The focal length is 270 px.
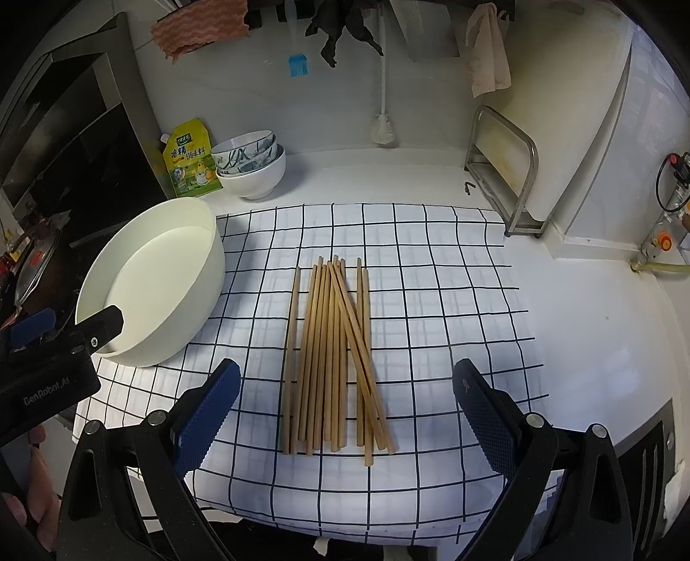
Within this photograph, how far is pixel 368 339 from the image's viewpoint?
0.291m

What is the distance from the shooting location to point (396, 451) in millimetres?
225

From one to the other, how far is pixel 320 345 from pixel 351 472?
0.470 ft

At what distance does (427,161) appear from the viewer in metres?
0.493

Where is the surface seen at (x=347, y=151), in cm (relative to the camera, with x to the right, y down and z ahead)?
(0.3, -29.1, 48.3)

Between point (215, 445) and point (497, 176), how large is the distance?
0.649 m

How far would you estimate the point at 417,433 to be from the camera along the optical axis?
0.233 metres

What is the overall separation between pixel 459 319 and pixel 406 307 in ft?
0.225

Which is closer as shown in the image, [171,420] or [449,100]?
[171,420]

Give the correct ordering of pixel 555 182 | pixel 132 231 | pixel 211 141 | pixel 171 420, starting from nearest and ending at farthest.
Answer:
1. pixel 171 420
2. pixel 555 182
3. pixel 132 231
4. pixel 211 141

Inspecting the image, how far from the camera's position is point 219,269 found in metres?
0.318

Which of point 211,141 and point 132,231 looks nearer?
point 132,231

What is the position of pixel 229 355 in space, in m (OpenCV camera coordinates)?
(-0.141, 0.073, 0.294)

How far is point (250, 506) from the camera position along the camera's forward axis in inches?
7.59

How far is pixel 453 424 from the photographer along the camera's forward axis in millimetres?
233

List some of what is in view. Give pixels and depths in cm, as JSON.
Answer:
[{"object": "checked cloth", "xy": [431, 268], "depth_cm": 34.5}]

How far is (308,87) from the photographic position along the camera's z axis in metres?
0.374

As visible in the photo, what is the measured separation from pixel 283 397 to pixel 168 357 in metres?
0.166
